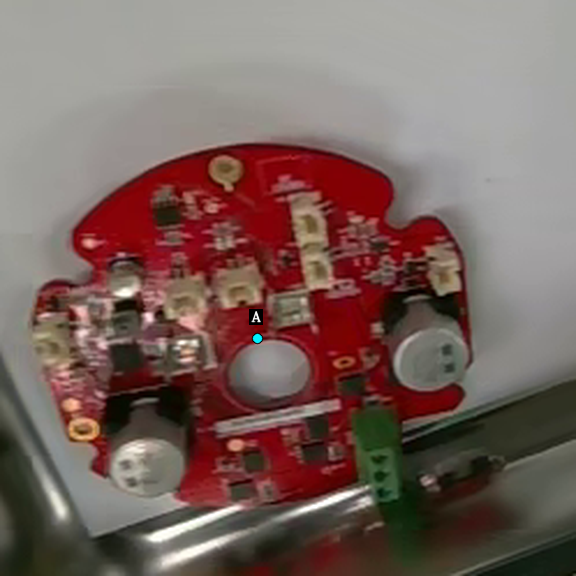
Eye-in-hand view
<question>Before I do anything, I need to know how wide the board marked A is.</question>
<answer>3.5 inches</answer>
